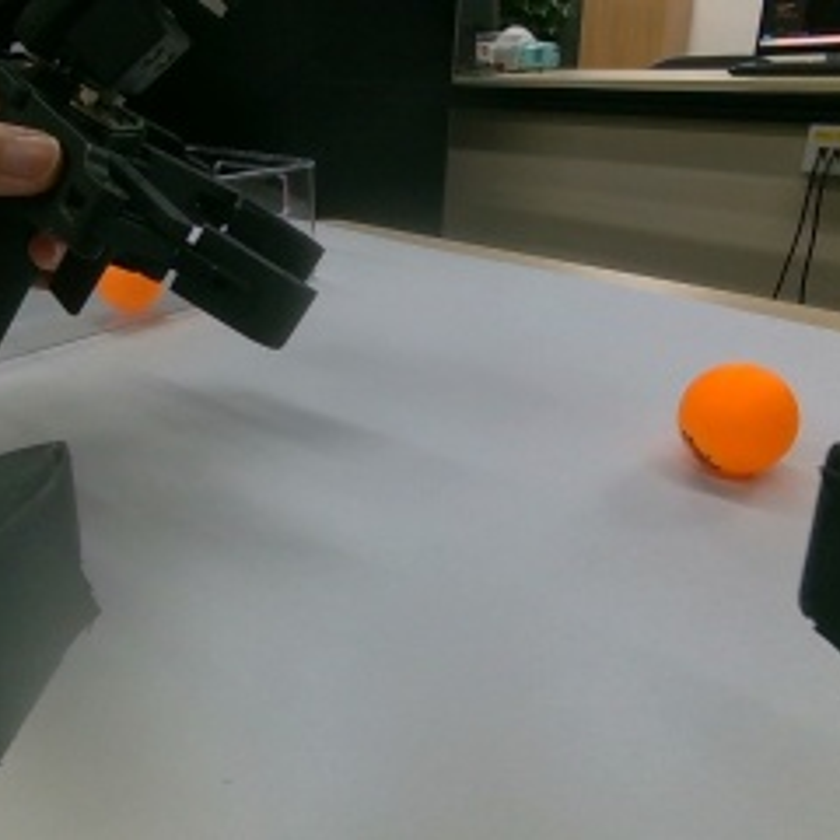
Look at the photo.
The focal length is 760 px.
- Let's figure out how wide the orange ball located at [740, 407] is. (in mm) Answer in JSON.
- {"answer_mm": 38}
